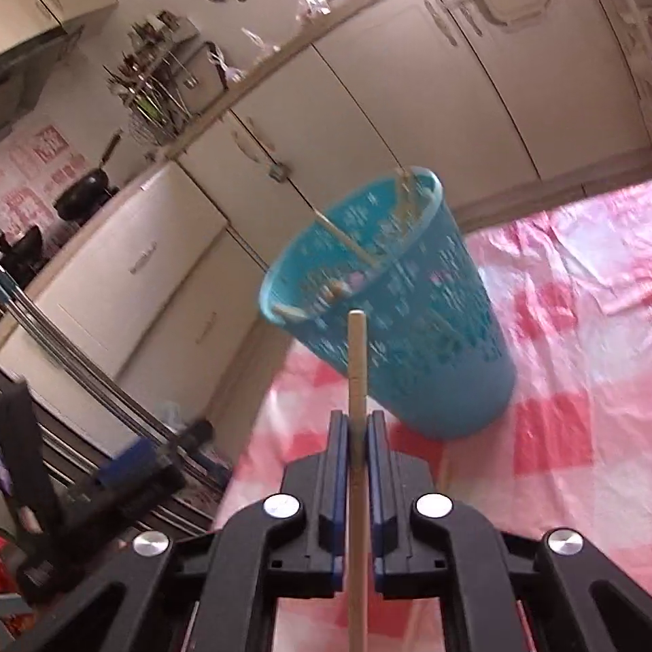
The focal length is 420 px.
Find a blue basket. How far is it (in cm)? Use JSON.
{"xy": [443, 372], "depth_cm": 24.8}
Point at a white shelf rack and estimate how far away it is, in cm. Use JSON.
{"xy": [650, 77], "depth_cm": 61.1}
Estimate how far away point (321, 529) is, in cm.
7.7
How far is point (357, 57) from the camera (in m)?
0.977
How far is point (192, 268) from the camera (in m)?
1.403
